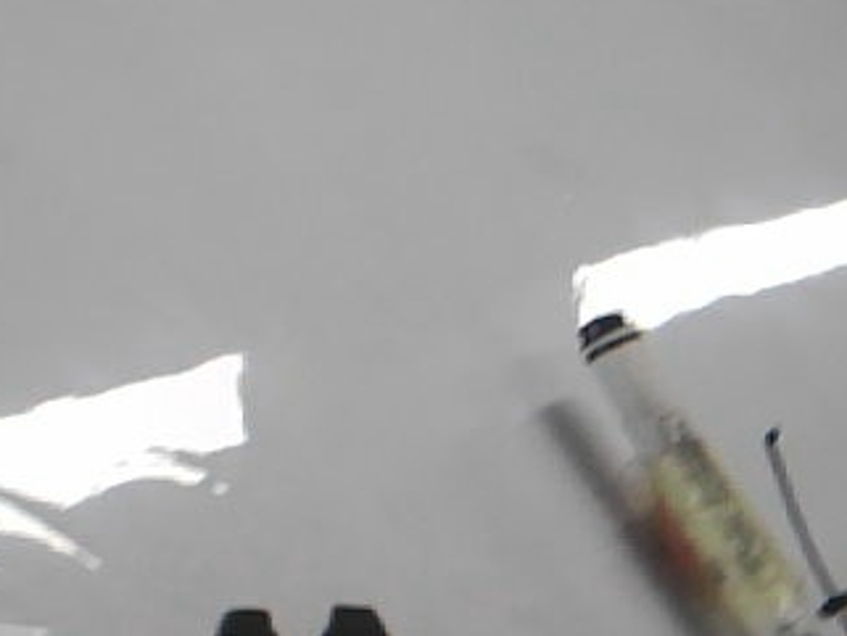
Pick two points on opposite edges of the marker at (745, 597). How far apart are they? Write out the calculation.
True size ≈ 2.4 cm
Edge pixels: (706, 622), (793, 568)
Apparent size = sqrt((793 - 706)^2 + (622 - 568)^2) = 102 px
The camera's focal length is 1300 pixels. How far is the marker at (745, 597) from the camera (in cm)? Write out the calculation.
Depth = focal length * true size / apparent size = 1300 * 2.4 / 102 = 30.6 cm
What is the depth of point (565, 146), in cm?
38.7
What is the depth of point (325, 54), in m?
0.365
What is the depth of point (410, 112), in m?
0.366
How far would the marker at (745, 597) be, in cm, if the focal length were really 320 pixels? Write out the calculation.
Depth = focal length * true size / apparent size = 320 * 2.4 / 102 = 7.5 cm
